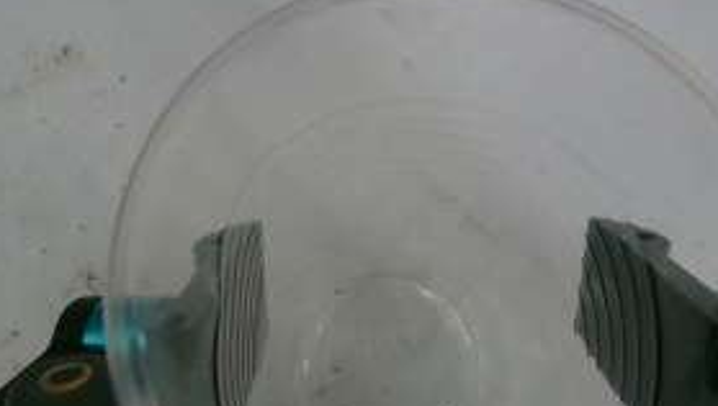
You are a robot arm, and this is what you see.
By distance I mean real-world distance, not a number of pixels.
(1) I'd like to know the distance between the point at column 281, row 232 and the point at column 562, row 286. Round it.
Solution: About 3 in.
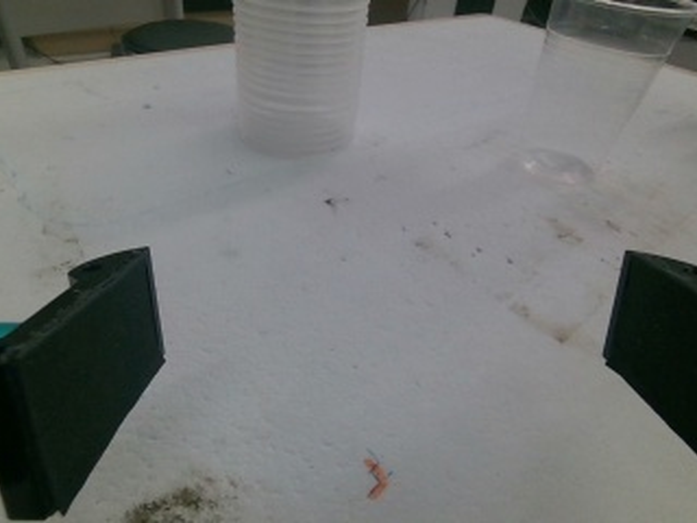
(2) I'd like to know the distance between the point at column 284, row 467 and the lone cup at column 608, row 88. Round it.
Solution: About 9 in.
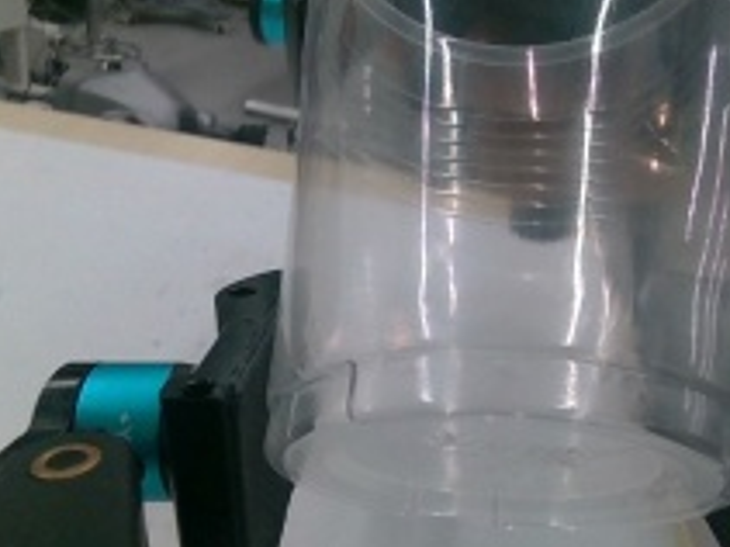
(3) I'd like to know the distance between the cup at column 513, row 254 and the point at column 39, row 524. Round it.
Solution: About 2 in.
